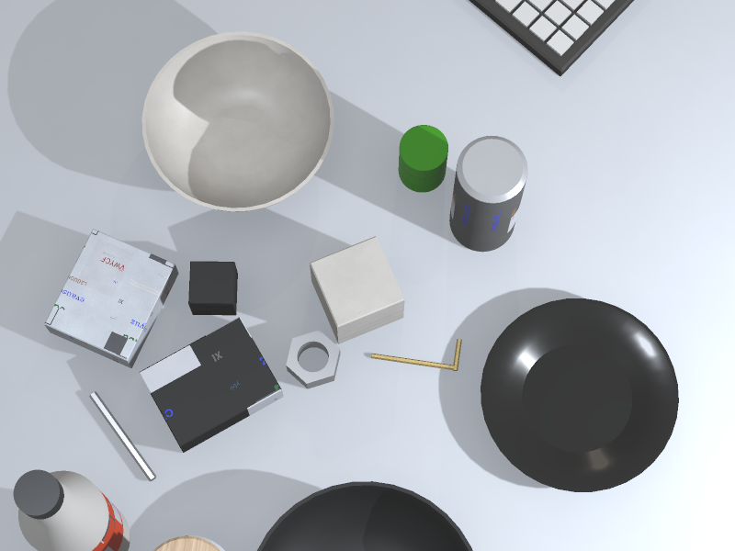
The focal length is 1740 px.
Query: does the camera sit more than 10 feet from the plate at (579, 395)
Result: No
Query: What is the distance between the camera and the bowl at (238, 121)?
Result: 4.7 feet
Query: What is the distance between the camera and the box at (211, 384)?
Result: 4.5 feet
Query: Guess how far the hex key at (424, 363) is from the lens.
Result: 4.5 feet
Query: Find the depth of the spot at pixel (593, 432).
Result: 4.5 feet
